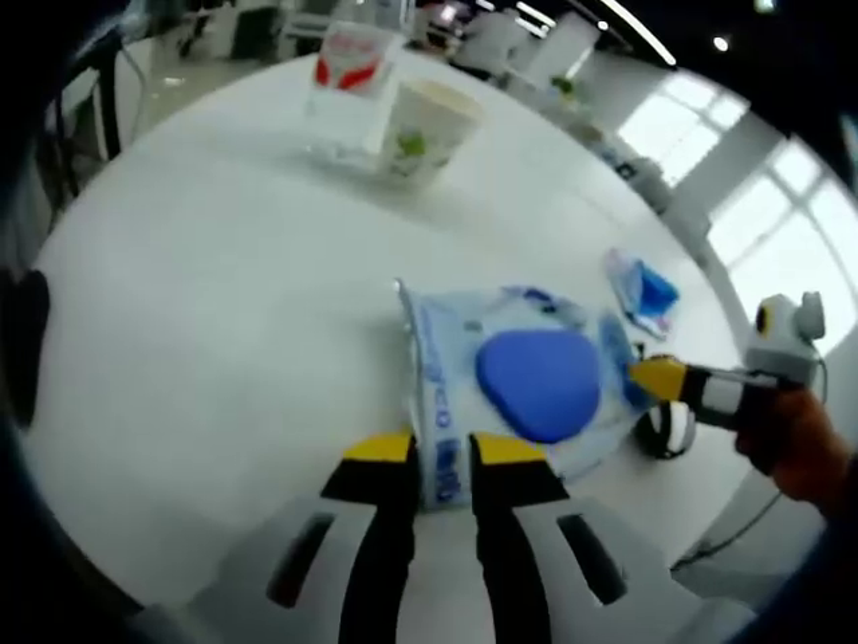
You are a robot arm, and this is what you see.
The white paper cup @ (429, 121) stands 76 mm high.
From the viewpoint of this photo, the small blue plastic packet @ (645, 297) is 288 mm away.
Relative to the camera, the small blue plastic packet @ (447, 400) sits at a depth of 127 mm.
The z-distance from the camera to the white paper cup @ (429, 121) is 148 mm.
